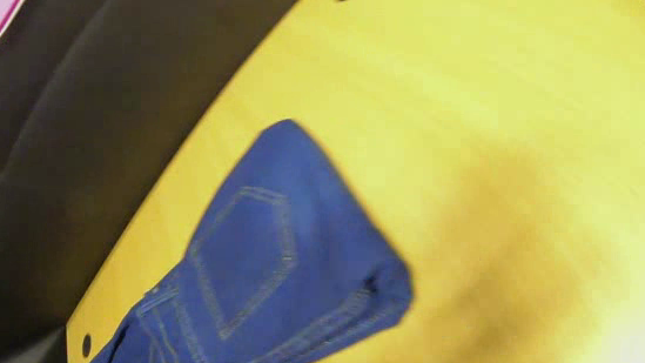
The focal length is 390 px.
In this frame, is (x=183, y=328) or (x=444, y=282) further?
(x=183, y=328)

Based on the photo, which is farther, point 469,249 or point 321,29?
point 321,29

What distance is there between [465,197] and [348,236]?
0.09 m

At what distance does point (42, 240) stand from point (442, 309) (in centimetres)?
62.3

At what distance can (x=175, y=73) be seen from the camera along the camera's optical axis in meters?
0.49

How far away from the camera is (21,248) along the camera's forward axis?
1.589 ft

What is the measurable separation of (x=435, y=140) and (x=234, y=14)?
0.36m

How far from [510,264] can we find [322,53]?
0.34 metres

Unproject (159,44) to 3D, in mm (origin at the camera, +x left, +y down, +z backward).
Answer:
(199, -223, -450)

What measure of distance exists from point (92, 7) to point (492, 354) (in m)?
0.55

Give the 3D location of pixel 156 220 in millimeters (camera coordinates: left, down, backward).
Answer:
(262, 66, -554)

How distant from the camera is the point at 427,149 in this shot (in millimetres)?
299

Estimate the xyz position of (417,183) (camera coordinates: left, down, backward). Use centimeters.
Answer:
(-7.6, -0.1, -29.3)

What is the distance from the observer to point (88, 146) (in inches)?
18.59

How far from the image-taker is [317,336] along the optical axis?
24.8 centimetres

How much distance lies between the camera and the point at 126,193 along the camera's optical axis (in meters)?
0.56

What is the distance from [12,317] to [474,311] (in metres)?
0.84

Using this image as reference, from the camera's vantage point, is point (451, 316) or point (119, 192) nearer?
point (451, 316)

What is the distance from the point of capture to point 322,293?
0.832ft

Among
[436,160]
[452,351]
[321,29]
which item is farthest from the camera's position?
[321,29]

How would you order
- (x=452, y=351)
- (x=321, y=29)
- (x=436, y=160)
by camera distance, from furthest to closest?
(x=321, y=29) > (x=436, y=160) > (x=452, y=351)

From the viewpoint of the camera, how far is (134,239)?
586 millimetres

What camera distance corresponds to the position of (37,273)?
1.753 feet
